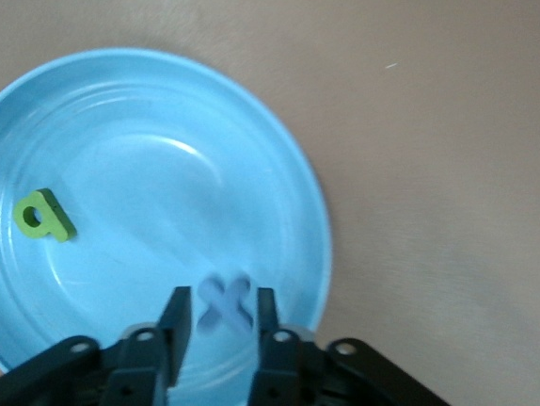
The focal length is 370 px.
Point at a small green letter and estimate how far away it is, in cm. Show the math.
Pixel: (51, 219)
Endpoints: (24, 233), (61, 208)
Size in pixels = √((61 - 24)² + (233 - 208)²) = 45 px
Real size ≈ 2.5 cm
Depth = focal length · real size / size in pixels = 370 · 2.5 / 45 = 20.6 cm
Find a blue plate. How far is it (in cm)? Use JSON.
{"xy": [182, 185], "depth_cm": 19.6}
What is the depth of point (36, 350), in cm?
20.8
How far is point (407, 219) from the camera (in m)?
0.20
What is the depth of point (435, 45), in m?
0.18
